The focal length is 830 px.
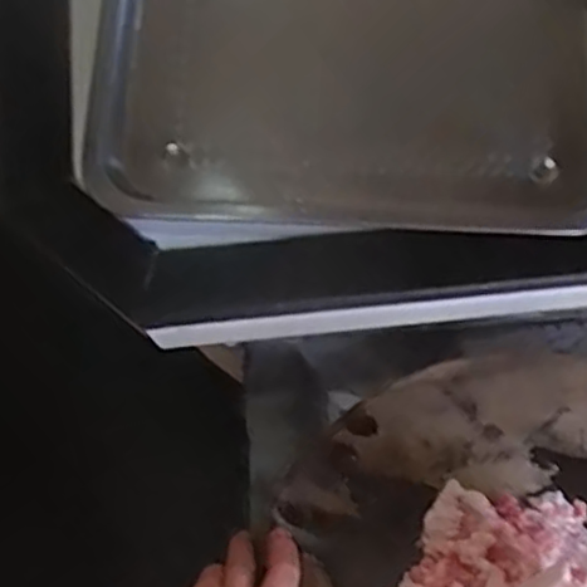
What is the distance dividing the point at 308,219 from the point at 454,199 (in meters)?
0.088

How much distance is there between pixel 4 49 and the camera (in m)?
1.507

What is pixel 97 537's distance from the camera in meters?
1.372

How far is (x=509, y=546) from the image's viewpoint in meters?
0.515

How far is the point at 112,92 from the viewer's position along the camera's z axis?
0.540 metres

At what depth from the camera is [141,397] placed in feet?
4.437

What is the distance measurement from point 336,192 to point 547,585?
27.5cm

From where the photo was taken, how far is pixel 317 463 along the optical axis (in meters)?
0.561

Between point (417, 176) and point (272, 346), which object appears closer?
point (417, 176)

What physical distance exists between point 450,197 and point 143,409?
94.8 cm

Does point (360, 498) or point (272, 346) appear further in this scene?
point (272, 346)

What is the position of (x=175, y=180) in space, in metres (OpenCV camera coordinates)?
(-0.069, -0.065, 0.517)

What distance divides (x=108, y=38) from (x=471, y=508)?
376mm

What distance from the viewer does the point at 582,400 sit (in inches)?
21.83

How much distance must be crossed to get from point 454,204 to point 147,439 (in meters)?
0.977

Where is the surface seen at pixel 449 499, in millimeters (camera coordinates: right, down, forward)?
(103, 137, 533)

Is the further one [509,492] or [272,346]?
[272,346]

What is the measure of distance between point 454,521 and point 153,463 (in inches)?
36.51

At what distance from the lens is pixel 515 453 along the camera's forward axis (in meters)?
0.550

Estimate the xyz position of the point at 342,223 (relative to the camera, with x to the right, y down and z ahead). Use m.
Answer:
(0.030, -0.040, 0.504)

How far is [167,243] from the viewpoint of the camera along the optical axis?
0.505 meters
